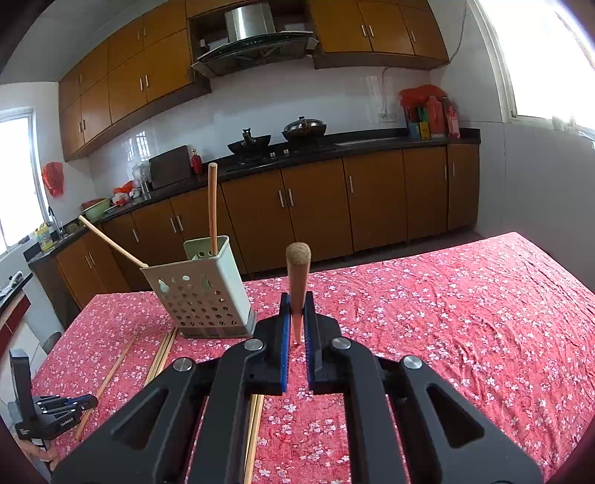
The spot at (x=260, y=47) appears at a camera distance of 3.7 feet.
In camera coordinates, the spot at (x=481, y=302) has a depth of 0.9 feet.
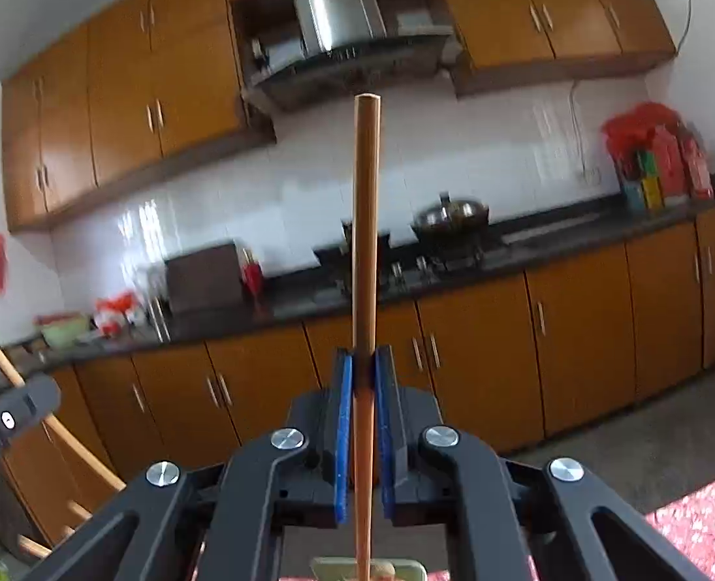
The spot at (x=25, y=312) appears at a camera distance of 5.7 feet.
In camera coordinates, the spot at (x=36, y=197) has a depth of 5.3 feet.
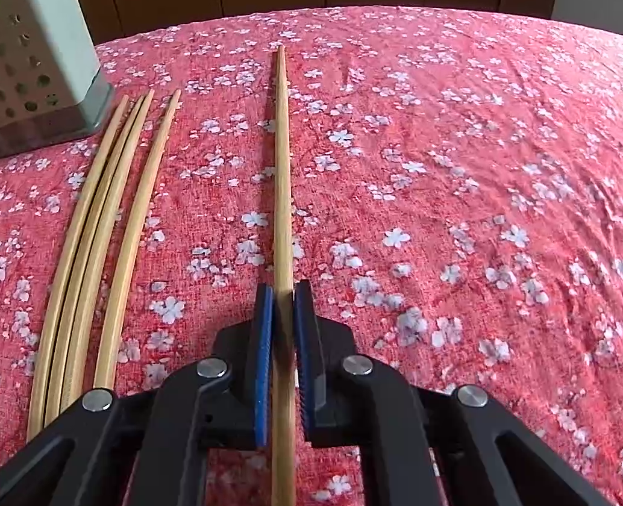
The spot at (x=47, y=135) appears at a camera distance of 0.6 feet.
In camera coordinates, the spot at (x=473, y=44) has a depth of 0.8 feet.
